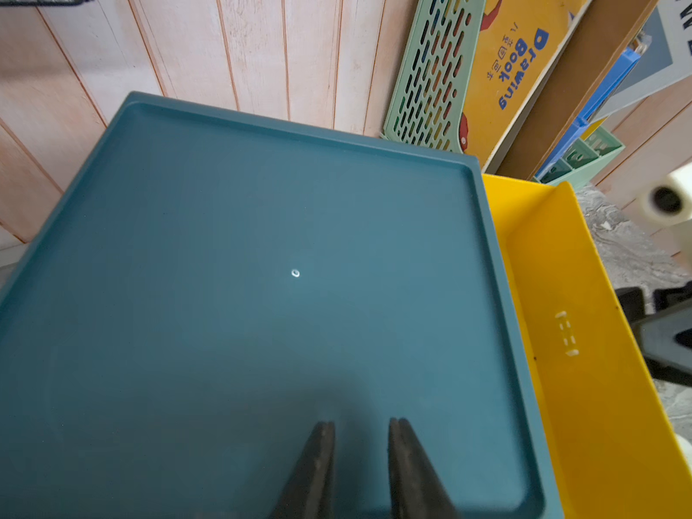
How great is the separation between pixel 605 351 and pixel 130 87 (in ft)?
1.465

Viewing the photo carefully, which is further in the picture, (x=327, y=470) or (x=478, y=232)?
(x=478, y=232)

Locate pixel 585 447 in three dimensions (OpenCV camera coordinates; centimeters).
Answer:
(12.4, 9.0, 14.1)

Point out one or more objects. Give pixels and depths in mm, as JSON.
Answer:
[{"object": "dark teal cube-shaped plastic cabinet", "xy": [268, 270], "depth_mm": 127}]

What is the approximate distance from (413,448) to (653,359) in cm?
16.3

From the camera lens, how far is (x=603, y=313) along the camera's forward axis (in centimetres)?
14.9

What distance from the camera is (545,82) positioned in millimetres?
287

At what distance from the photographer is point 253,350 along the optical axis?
11.0 cm

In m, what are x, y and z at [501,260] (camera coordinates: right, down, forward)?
(0.079, 0.001, 0.144)

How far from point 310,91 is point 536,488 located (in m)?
0.450

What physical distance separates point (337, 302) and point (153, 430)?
2.84 inches

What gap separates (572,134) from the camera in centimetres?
34.3

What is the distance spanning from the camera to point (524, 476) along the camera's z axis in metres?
0.100

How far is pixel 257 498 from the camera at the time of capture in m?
0.088

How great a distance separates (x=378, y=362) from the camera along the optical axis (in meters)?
0.113

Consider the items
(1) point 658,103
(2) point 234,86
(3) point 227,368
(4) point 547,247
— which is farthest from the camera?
(1) point 658,103

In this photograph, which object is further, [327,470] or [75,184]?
[75,184]

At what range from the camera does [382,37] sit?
1.352 feet
